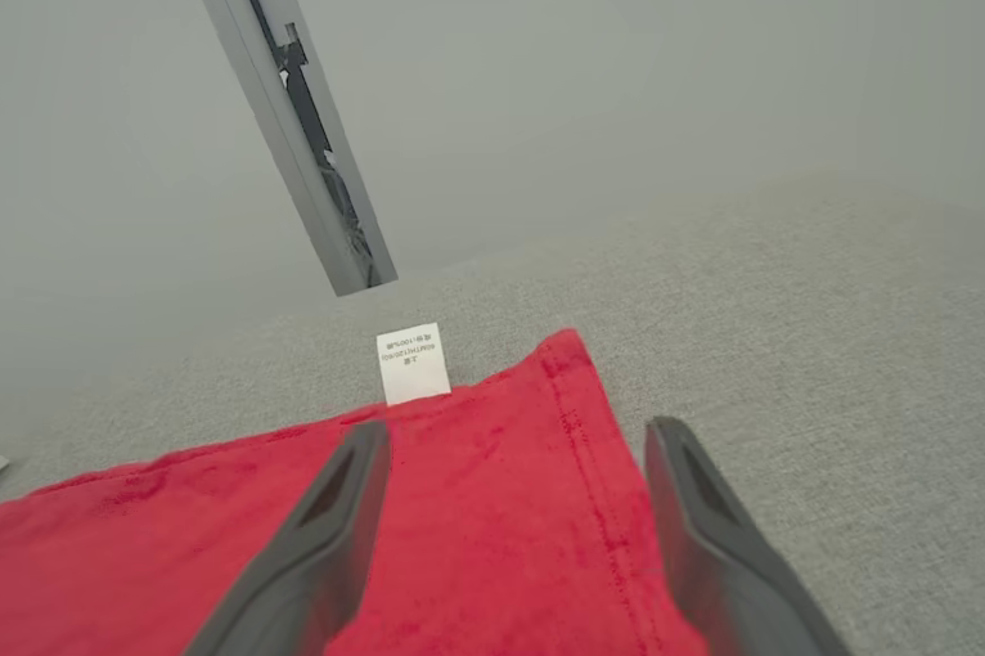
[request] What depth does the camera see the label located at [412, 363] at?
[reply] about 24.5 centimeters
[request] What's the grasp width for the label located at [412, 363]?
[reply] about 2.5 centimeters
